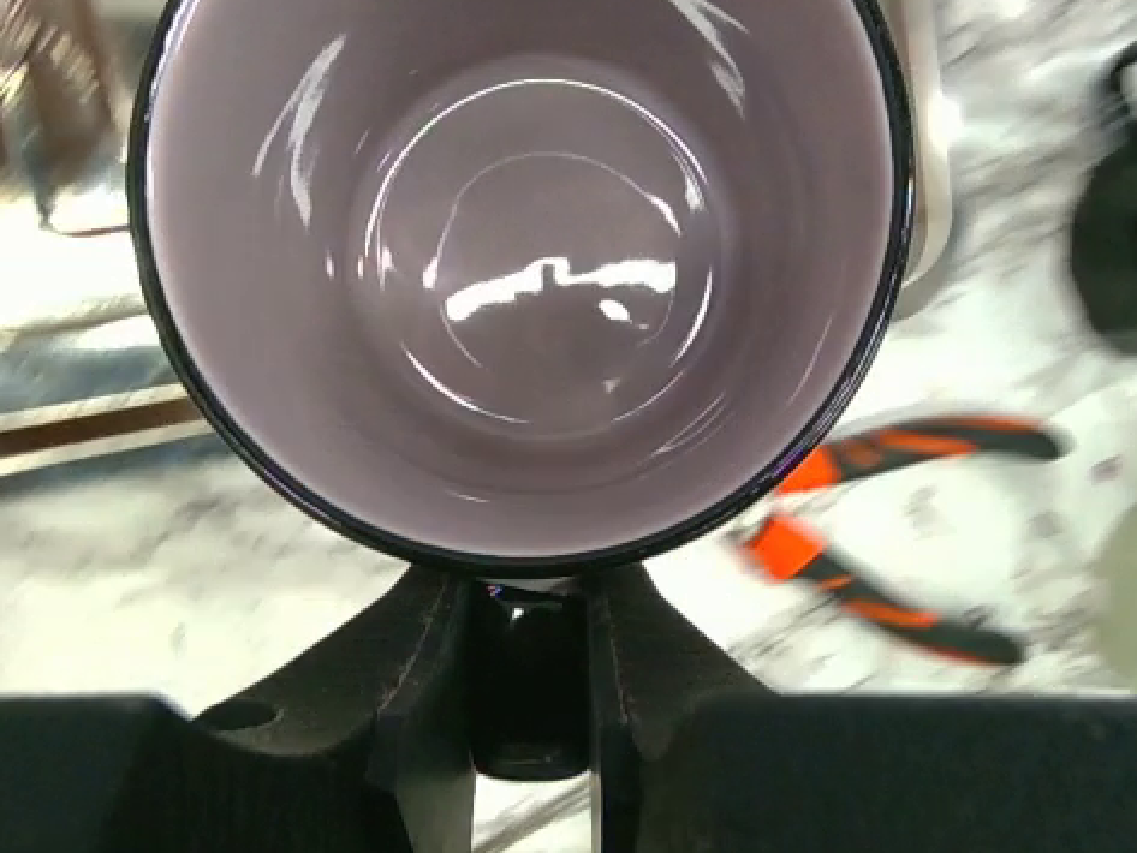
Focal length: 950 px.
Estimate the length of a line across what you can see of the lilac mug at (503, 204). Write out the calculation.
Actual size ≈ 8.8 cm
Endpoints: (131, 204), (907, 204)
Size in pixels = 907 - 131 = 776 px
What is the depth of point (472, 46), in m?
0.133
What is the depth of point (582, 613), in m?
0.102
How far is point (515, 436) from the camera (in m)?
0.145
